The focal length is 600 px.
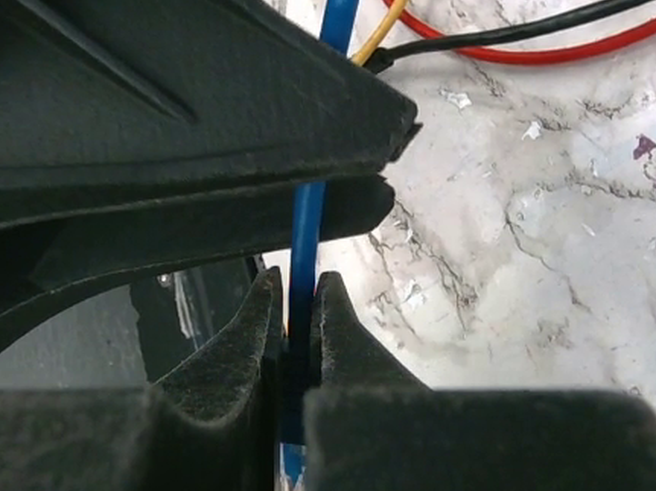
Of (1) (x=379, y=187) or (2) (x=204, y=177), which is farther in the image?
(1) (x=379, y=187)

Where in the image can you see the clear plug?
(294, 462)

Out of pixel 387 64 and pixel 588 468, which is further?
pixel 387 64

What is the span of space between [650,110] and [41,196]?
22.1 centimetres

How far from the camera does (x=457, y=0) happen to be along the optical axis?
28.5 centimetres

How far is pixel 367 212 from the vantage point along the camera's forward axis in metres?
0.133

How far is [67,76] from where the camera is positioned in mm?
96

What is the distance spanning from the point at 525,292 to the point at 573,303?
20 millimetres

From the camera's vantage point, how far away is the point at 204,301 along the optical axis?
39.7 cm

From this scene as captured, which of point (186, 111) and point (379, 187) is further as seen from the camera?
point (379, 187)

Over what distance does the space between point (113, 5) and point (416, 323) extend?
0.222m

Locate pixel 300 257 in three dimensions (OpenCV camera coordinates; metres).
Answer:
(-0.006, 0.002, 0.122)

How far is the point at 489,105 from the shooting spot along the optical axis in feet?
0.888

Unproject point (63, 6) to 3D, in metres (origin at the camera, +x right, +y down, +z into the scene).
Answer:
(-0.045, -0.041, 0.099)

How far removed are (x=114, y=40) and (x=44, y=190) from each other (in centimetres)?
2.9

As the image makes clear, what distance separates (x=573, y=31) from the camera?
0.246m

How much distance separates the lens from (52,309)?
0.142 meters

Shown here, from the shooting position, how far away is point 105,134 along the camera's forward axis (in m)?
0.094
